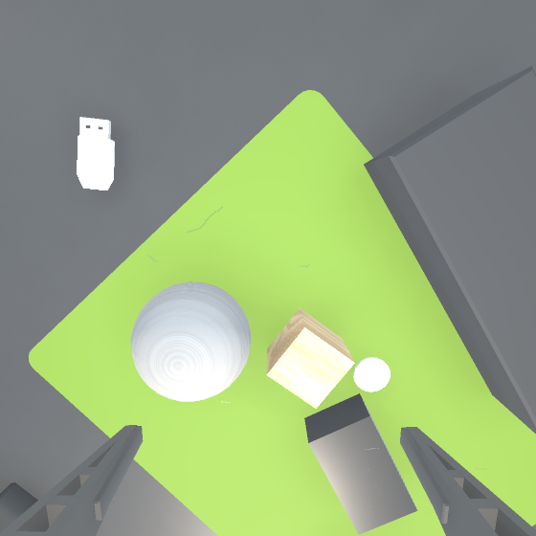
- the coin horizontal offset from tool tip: right: 6 cm
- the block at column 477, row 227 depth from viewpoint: 15 cm
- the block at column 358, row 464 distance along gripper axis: 8 cm
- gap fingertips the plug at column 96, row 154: 15 cm
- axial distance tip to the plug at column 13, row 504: 8 cm
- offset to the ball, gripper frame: left: 3 cm, up: 1 cm, forward: 4 cm
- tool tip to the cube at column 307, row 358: 7 cm
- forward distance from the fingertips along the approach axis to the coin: 10 cm
